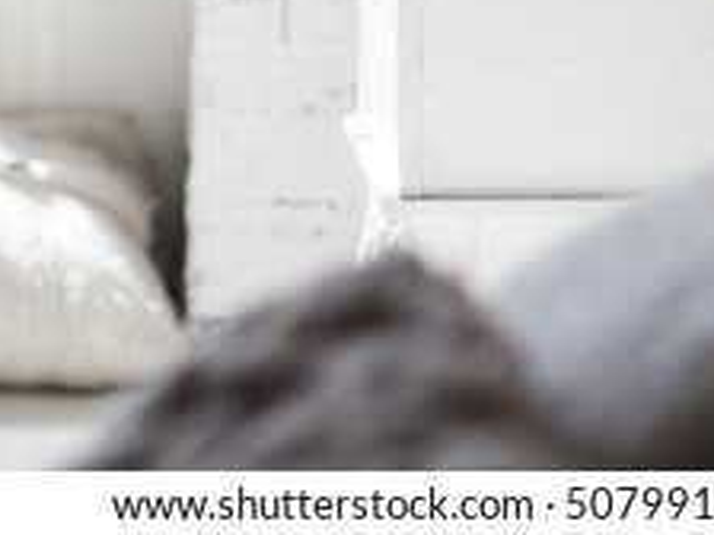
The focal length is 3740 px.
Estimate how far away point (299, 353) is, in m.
1.721
